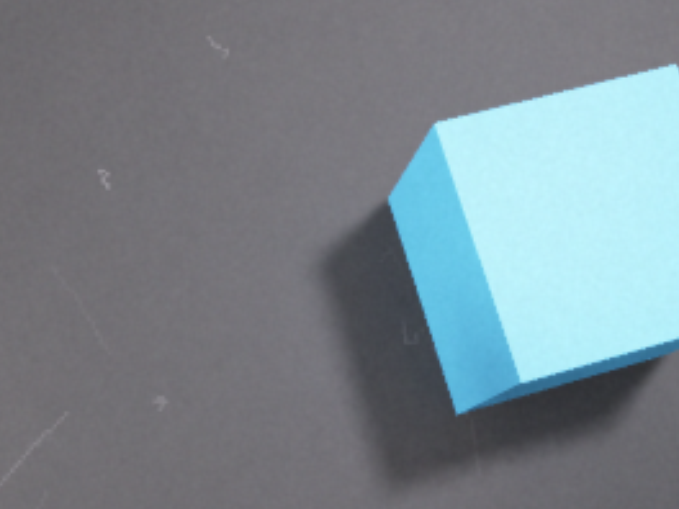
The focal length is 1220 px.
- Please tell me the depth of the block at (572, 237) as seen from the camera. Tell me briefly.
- About 19 cm.
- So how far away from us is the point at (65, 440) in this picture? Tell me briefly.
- Depth: 21 cm.
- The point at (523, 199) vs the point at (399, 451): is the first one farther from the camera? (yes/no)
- no
